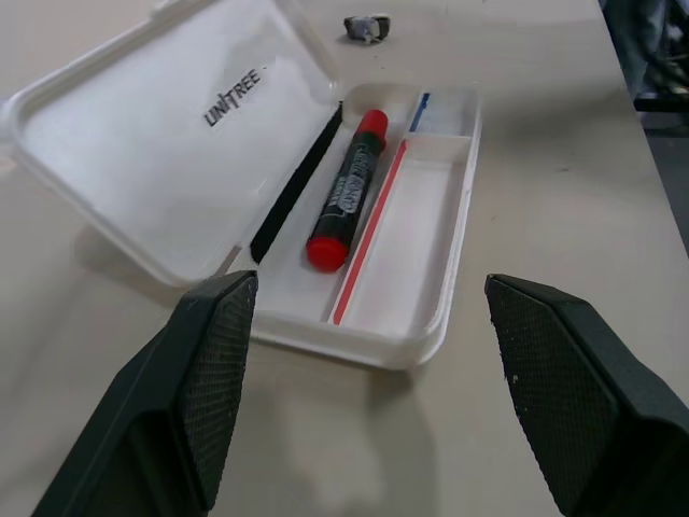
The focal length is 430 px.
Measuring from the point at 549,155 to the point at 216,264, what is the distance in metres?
0.190

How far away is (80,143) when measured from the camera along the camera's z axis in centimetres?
14.5

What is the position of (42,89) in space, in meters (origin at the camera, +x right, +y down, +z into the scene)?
(-0.097, -0.056, 0.134)

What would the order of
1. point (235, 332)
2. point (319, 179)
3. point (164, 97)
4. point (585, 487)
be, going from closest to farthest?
1. point (585, 487)
2. point (235, 332)
3. point (164, 97)
4. point (319, 179)

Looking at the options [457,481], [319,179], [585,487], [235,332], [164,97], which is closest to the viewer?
[585,487]

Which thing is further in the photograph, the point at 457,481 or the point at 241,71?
the point at 241,71

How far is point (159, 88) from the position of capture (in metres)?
0.174

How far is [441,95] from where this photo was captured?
0.270 m

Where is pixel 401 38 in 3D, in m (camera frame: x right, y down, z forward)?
(0.053, -0.202, 0.376)

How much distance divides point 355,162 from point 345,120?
0.071 meters

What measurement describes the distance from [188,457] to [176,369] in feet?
0.043

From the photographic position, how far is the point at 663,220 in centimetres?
19.5

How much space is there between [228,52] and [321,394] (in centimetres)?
16.9

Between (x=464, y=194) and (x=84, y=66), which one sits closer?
(x=84, y=66)

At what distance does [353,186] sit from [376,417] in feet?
0.357

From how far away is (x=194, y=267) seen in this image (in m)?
0.174

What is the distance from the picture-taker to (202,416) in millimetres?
67

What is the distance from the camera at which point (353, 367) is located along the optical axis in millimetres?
165

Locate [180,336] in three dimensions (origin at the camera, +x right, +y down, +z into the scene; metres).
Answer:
(-0.026, 0.012, 0.069)

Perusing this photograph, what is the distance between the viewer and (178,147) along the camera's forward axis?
0.178 meters

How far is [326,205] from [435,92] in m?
0.129

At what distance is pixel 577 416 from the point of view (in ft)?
0.217

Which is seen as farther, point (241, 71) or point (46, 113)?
point (241, 71)
